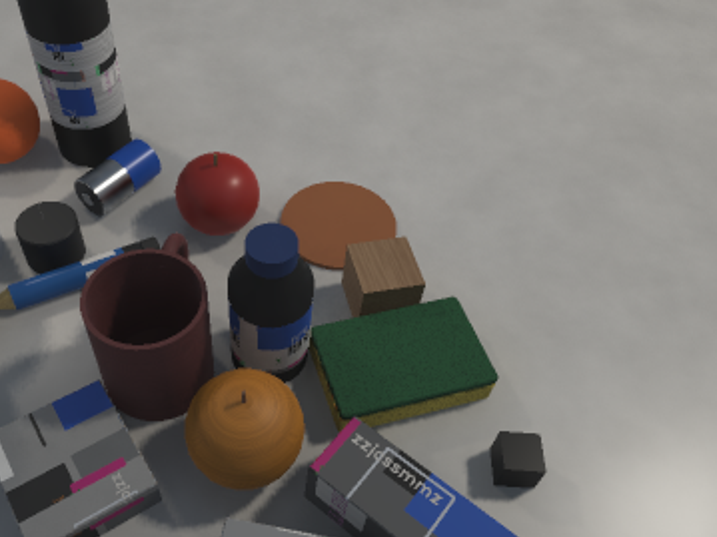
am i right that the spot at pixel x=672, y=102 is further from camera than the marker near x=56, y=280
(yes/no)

Yes

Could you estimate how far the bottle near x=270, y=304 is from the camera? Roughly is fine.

Close to 408mm.

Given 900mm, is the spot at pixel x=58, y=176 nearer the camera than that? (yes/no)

Yes

